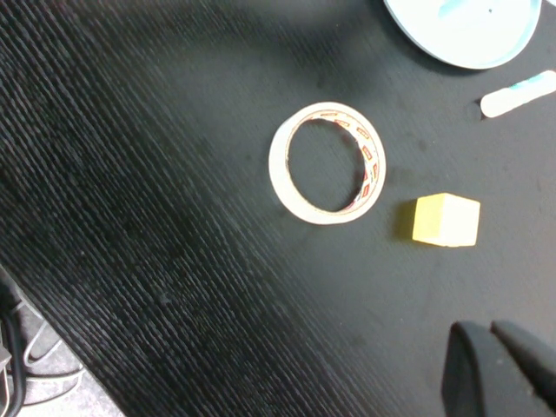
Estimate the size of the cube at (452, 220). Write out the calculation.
Actual size: about 5.4 cm
Edges: (414, 216), (477, 223)
Apparent size = sqrt((477 - 414)^2 + (223 - 216)^2) = 63 px
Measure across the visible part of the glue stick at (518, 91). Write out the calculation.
Actual size: about 2.2 cm
Edges: (515, 83), (523, 104)
Apparent size = sqrt((523 - 515)^2 + (104 - 83)^2) = 22 px
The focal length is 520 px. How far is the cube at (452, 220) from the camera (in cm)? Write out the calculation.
Depth = focal length * actual size / apparent size = 520 * 5.4 / 63 = 44.6 cm
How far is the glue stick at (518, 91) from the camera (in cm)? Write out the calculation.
Depth = focal length * actual size / apparent size = 520 * 2.2 / 22 = 52.0 cm
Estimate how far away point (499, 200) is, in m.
0.527
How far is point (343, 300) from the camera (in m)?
0.449
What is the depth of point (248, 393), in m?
0.411
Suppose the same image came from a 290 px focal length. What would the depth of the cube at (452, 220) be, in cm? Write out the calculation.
Depth = focal length * actual size / apparent size = 290 * 5.4 / 63 = 24.9 cm
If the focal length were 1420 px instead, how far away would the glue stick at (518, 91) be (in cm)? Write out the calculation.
Depth = focal length * actual size / apparent size = 1420 * 2.2 / 22 = 142.0 cm
